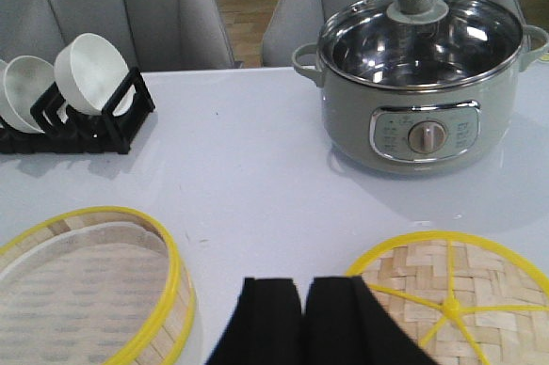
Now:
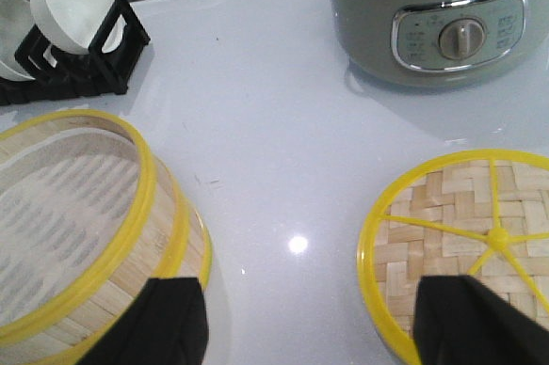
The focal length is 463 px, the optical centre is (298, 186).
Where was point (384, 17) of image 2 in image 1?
[364, 113]
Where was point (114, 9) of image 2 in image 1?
[128, 79]
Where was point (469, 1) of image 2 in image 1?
[434, 108]
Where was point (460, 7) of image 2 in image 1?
[426, 111]
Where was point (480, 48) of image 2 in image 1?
[442, 146]
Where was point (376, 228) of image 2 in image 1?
hidden
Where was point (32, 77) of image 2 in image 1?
[42, 131]
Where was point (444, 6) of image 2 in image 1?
[414, 109]
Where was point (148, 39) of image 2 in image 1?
[153, 107]
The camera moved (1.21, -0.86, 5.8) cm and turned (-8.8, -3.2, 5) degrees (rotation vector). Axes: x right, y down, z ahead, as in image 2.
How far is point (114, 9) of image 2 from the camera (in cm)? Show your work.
Same point in image 1: (128, 79)
Lens distortion: small
With the camera's turn undone = (128, 79) rotated by (8.8, 3.2, -5) degrees = (138, 19)
Shift in x = 138 - 114 = 24 px
Pixels from centre = 138 - 298 = -160 px
Depth = (focal length * move right - pixels from centre * move ahead) / shift = (463 * 1.21 - (-160) * 5.8) / 24 = (560.23 - (-928)) / 24 = 1488.23 / 24 = 62.0 cm
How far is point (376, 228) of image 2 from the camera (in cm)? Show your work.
Same point in image 1: hidden, so can't triangulate
Depth ≈ 41.1 cm
